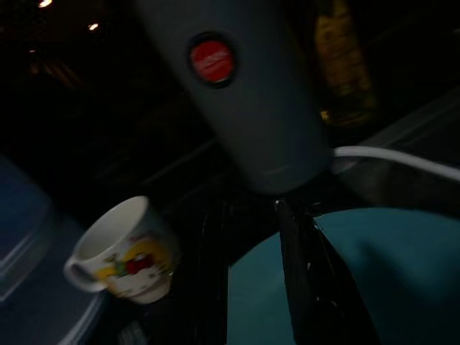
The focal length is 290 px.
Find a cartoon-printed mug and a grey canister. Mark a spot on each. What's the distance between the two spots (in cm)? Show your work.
Cartoon-printed mug: at (125, 249), depth ~ 25.9 cm
Grey canister: at (244, 93), depth ~ 26.2 cm
Offset in the image plane ~ 17.5 cm
Depth offset = 26.2 - 25.9 = 0.3 cm
Total distance = sqrt(offset in the image plane**2 + depth offset**2) = sqrt(17.5**2 + 0.3**2) = 17.5 cm
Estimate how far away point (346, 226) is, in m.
0.212
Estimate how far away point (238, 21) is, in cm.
23.1
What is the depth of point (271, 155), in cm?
30.0
